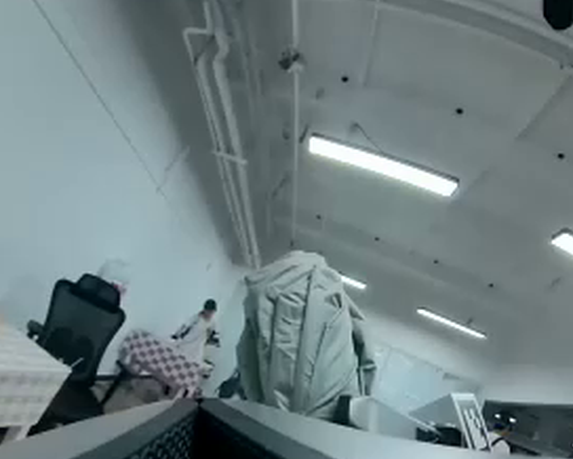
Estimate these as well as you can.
Comparing how far the surface at (x=91, y=318) and the surface at (x=350, y=236) are from the camera, the nearer is the surface at (x=91, y=318).
Comparing the surface at (x=13, y=3) and the surface at (x=447, y=388), the more distant object is the surface at (x=447, y=388).
The surface at (x=121, y=180) sits two hundred four centimetres from the camera.
In this image, the depth of the surface at (x=489, y=167) is roughly two hundred sixty-four centimetres.
In this image, the depth of the surface at (x=97, y=196) is roughly one hundred eighty-seven centimetres.
The vector from the surface at (x=489, y=167) to the surface at (x=13, y=3) has a length of three hundred forty-three centimetres.
The 3D distance between the surface at (x=91, y=318) and the surface at (x=350, y=236) comes to three hundred forty-eight centimetres.
